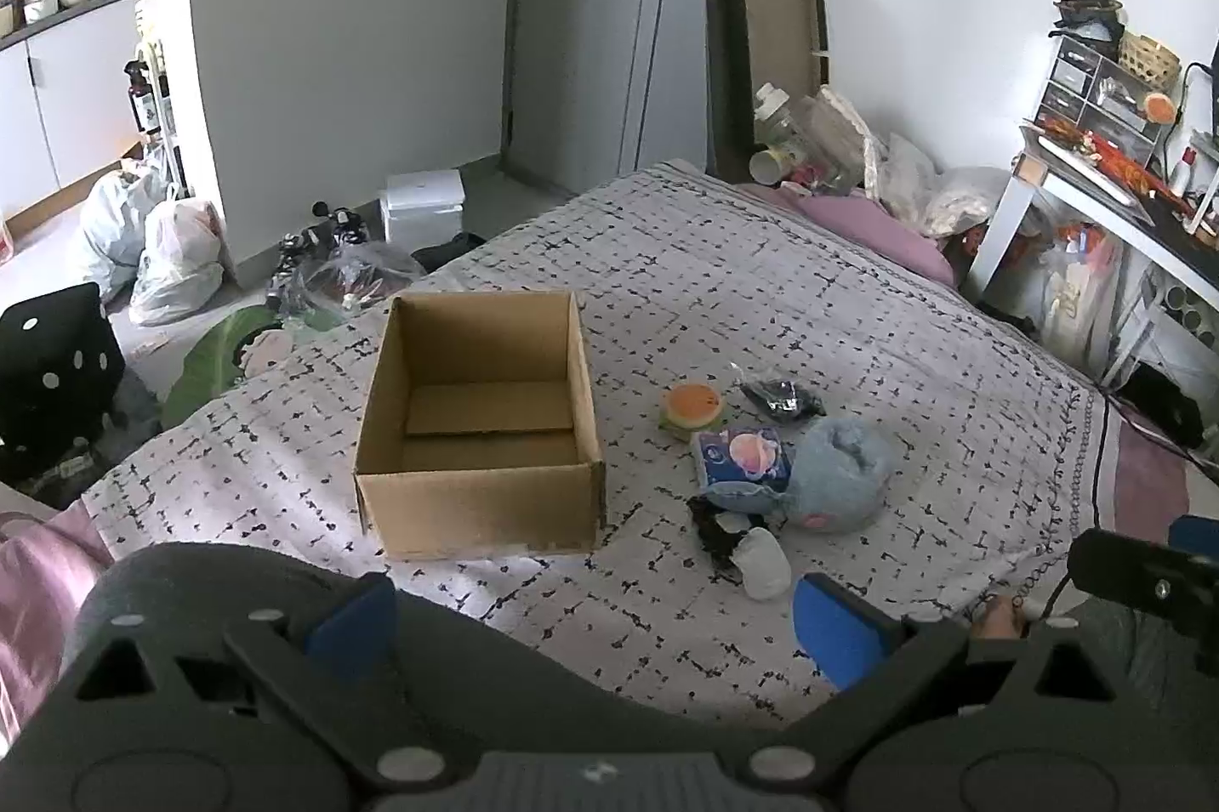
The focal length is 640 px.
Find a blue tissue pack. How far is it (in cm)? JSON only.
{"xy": [743, 458], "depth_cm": 47.3}
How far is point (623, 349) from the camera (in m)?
0.603
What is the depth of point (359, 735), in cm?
6.2
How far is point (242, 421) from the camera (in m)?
0.486
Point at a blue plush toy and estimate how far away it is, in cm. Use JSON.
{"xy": [839, 475], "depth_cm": 42.5}
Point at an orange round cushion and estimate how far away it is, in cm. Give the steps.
Location: (694, 410)
Edge pixels: (660, 410), (723, 410)
Apparent size = 723 − 660 = 63 px
Actual size ≈ 5.2 cm
Distance = focal length × actual size / apparent size = 640 × 5.2 / 63 = 52.8 cm
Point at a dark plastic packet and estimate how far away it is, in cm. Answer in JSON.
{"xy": [779, 399], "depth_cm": 50.9}
